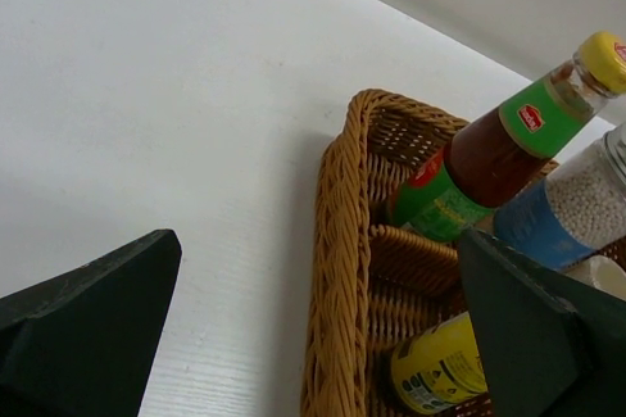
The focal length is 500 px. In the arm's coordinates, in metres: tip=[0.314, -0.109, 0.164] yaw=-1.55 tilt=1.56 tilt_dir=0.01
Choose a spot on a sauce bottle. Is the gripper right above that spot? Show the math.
Sauce bottle: pixel (490, 159)
Spot straight below the gripper: (177, 381)
Offset right in the picture ~ 0.124 m
Offset up in the picture ~ 0.107 m
Picture right, in the arm's axes = (cos(yaw), sin(yaw)) = (cos(-1.55), sin(-1.55)) = (0.021, -1.000)
Picture up, in the arm's axes = (-sin(yaw), cos(yaw)) = (1.000, 0.021)
Move = offset right * picture right + offset up * picture up = 0.124 * (0.021, -1.000) + 0.107 * (1.000, 0.021) = (0.110, -0.122) m
Goal = tip + move = (0.314, -0.109) + (0.110, -0.122) = (0.424, -0.231) m
Length of the move = sqrt(0.110**2 + (-0.122)**2) = 0.164 m
Lined up (within 0.02 m)? 0.164 >= 0.02, so no
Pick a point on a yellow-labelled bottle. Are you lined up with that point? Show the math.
Yellow-labelled bottle: pixel (434, 370)
Spot straight below the gripper: (177, 381)
Offset right in the picture ~ 0.117 m
Offset up in the picture ~ 0.007 m
Picture right, in the arm's axes = (cos(yaw), sin(yaw)) = (cos(-1.55), sin(-1.55)) = (0.021, -1.000)
Picture up, in the arm's axes = (-sin(yaw), cos(yaw)) = (1.000, 0.021)
Move = offset right * picture right + offset up * picture up = 0.117 * (0.021, -1.000) + 0.007 * (1.000, 0.021) = (0.009, -0.117) m
Goal = tip + move = (0.314, -0.109) + (0.009, -0.117) = (0.323, -0.226) m
Length of the move = sqrt(0.009**2 + (-0.117)**2) = 0.117 m
Lined up (within 0.02 m)? 0.117 >= 0.02, so no
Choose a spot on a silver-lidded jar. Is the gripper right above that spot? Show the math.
Silver-lidded jar: pixel (625, 181)
Spot straight below the gripper: (177, 381)
Offset right in the picture ~ 0.197 m
Offset up in the picture ~ 0.099 m
Picture right, in the arm's axes = (cos(yaw), sin(yaw)) = (cos(-1.55), sin(-1.55)) = (0.021, -1.000)
Picture up, in the arm's axes = (-sin(yaw), cos(yaw)) = (1.000, 0.021)
Move = offset right * picture right + offset up * picture up = 0.197 * (0.021, -1.000) + 0.099 * (1.000, 0.021) = (0.103, -0.195) m
Goal = tip + move = (0.314, -0.109) + (0.103, -0.195) = (0.417, -0.304) m
Length of the move = sqrt(0.103**2 + (-0.195)**2) = 0.221 m
Lined up (within 0.02 m)? 0.221 >= 0.02, so no
